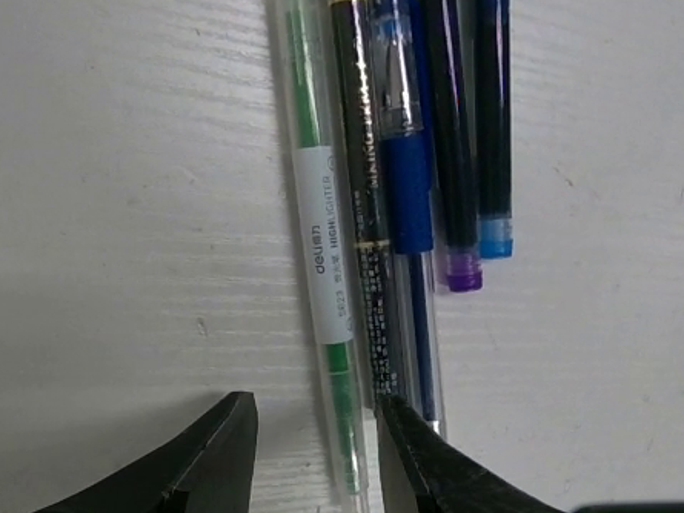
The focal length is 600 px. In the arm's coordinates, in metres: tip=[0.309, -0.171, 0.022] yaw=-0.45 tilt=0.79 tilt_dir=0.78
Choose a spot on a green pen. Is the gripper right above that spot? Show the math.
Green pen: at (300, 9)
Spot straight below the gripper: (301, 396)
Error right in the picture ~ -0.001 m
Error up in the picture ~ 0.093 m
Picture right, in the arm's axes = (cos(yaw), sin(yaw)) = (cos(-0.45), sin(-0.45)) = (0.900, -0.435)
Picture up, in the arm's axes = (-sin(yaw), cos(yaw)) = (0.435, 0.900)
Move = error right * picture right + error up * picture up = -0.001 * (0.900, -0.435) + 0.093 * (0.435, 0.900) = (0.040, 0.084) m
Goal = tip + move = (0.309, -0.171) + (0.040, 0.084) = (0.349, -0.087) m
Length of the move = sqrt(0.040**2 + 0.084**2) = 0.093 m
Lined up (within 0.02 m)? 0.093 >= 0.02, so no
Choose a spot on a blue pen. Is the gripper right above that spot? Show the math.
Blue pen: at (406, 149)
Spot straight below the gripper: (301, 396)
Error right in the picture ~ 0.025 m
Error up in the picture ~ 0.062 m
Picture right, in the arm's axes = (cos(yaw), sin(yaw)) = (cos(-0.45), sin(-0.45)) = (0.900, -0.435)
Picture up, in the arm's axes = (-sin(yaw), cos(yaw)) = (0.435, 0.900)
Move = error right * picture right + error up * picture up = 0.025 * (0.900, -0.435) + 0.062 * (0.435, 0.900) = (0.049, 0.045) m
Goal = tip + move = (0.309, -0.171) + (0.049, 0.045) = (0.358, -0.126) m
Length of the move = sqrt(0.049**2 + 0.045**2) = 0.067 m
Lined up (within 0.02 m)? 0.067 >= 0.02, so no
